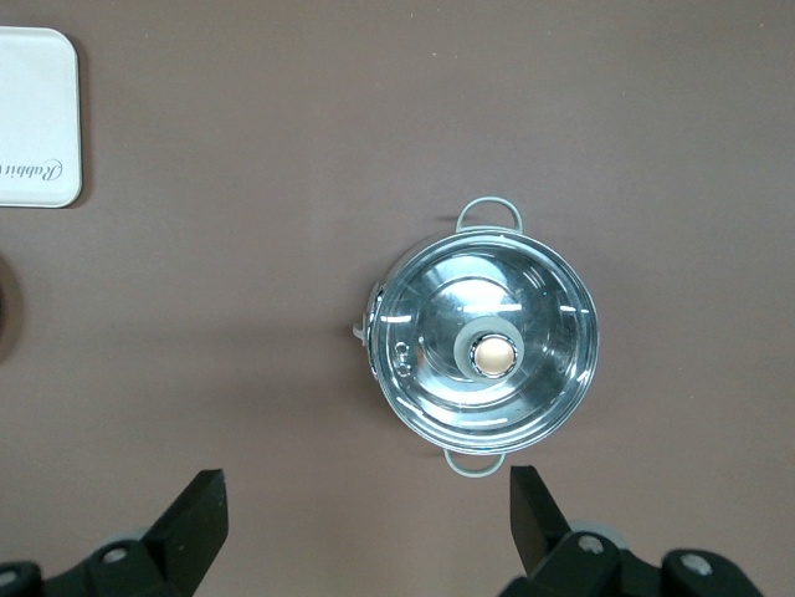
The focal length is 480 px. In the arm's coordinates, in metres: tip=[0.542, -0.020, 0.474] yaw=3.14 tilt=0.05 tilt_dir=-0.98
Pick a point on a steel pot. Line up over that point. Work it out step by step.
Steel pot: at (478, 332)
Where the gripper would land: (396, 325)
Offset right in the image ≈ 0.082 m
Offset up in the image ≈ 0.003 m
Image right, in the arm's axes = (cos(yaw), sin(yaw)) = (cos(3.14), sin(3.14)) = (-1.000, 0.002)
Image up, in the arm's axes = (-sin(yaw), cos(yaw)) = (-0.002, -1.000)
Move = offset right · image right + offset up · image up = 0.082 · (-1.000, 0.002) + 0.003 · (-0.002, -1.000) = (-0.082, -0.003) m
Target = tip + move = (0.542, -0.020) + (-0.082, -0.003) = (0.460, -0.023) m
Length of the move = √((-0.082)² + (-0.003)²) = 0.082 m
Lined up already (within 0.02 m)? 0.082 ≥ 0.02, so no
